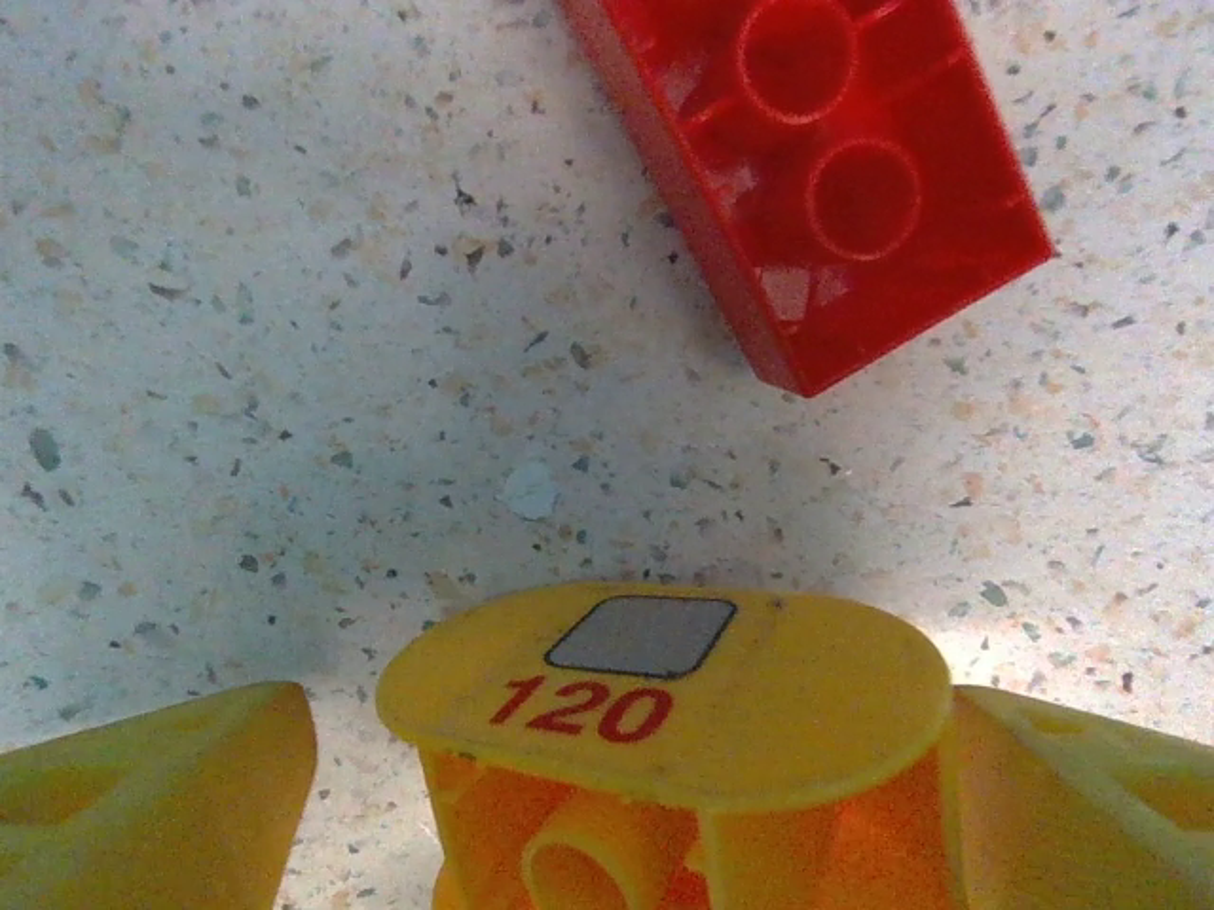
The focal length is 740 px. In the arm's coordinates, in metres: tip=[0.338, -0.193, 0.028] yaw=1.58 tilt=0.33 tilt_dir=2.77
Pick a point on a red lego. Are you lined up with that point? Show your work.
Red lego: at (816, 171)
Spot straight below the gripper: (617, 725)
Error right in the picture: about 0.020 m
Error up in the picture: about 0.065 m
Picture right, in the arm's axes = (cos(yaw), sin(yaw)) = (cos(1.58), sin(1.58)) = (-0.009, 1.000)
Picture up, in the arm's axes = (-sin(yaw), cos(yaw)) = (-1.000, -0.009)
Move = error right * picture right + error up * picture up = 0.020 * (-0.009, 1.000) + 0.065 * (-1.000, -0.009) = (-0.065, 0.019) m
Target = tip + move = (0.338, -0.193) + (-0.065, 0.019) = (0.273, -0.174) m
Distance to move = sqrt((-0.065)^2 + 0.019^2) = 0.068 m
Lined up (within 0.02 m)? 0.068 >= 0.02, so no
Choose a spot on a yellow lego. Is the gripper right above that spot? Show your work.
Yellow lego: at (664, 664)
Spot straight below the gripper: (617, 725)
Error right in the picture: about 0.003 m
Error up in the picture: about 0.014 m
Picture right, in the arm's axes = (cos(yaw), sin(yaw)) = (cos(1.58), sin(1.58)) = (-0.009, 1.000)
Picture up, in the arm's axes = (-sin(yaw), cos(yaw)) = (-1.000, -0.009)
Move = error right * picture right + error up * picture up = 0.003 * (-0.009, 1.000) + 0.014 * (-1.000, -0.009) = (-0.014, 0.003) m
Target = tip + move = (0.338, -0.193) + (-0.014, 0.003) = (0.324, -0.190) m
Distance to move = sqrt((-0.014)^2 + 0.003^2) = 0.014 m
Lined up (within 0.02 m)? 0.014 < 0.02, so yes
